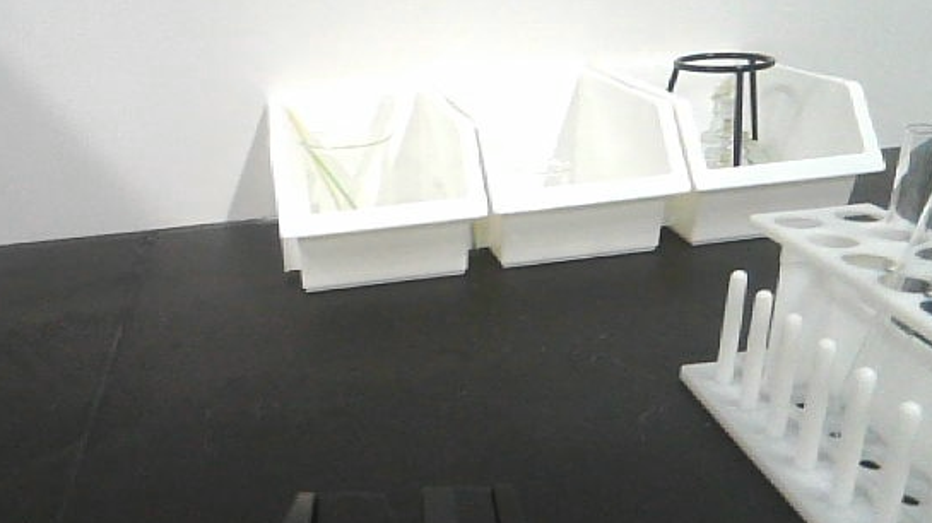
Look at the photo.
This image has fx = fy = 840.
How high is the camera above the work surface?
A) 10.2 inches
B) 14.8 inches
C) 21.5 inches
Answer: A
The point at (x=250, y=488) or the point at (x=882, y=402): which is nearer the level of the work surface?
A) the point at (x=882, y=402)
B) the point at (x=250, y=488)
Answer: B
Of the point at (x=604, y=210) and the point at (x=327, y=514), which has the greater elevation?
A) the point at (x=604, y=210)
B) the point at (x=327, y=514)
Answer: B
